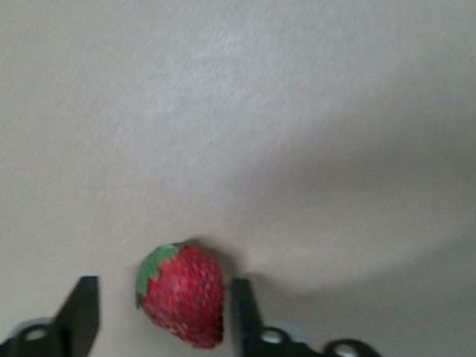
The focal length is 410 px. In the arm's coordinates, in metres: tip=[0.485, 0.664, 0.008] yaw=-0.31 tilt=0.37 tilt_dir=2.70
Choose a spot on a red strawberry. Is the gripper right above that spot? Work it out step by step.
Red strawberry: at (181, 286)
Spot straight below the gripper: (166, 299)
Gap right in the picture ≈ 0.011 m
Gap up in the picture ≈ 0.012 m
Picture right, in the arm's axes = (cos(yaw), sin(yaw)) = (cos(-0.31), sin(-0.31)) = (0.952, -0.305)
Picture up, in the arm's axes = (-sin(yaw), cos(yaw)) = (0.305, 0.952)
Move = gap right × picture right + gap up × picture up = 0.011 × (0.952, -0.305) + 0.012 × (0.305, 0.952) = (0.014, 0.008) m
Goal = tip + move = (0.485, 0.664) + (0.014, 0.008) = (0.499, 0.672) m
Length of the move = √(0.014² + 0.008²) = 0.016 m
Lined up (within 0.02 m)? 0.016 < 0.02, so yes
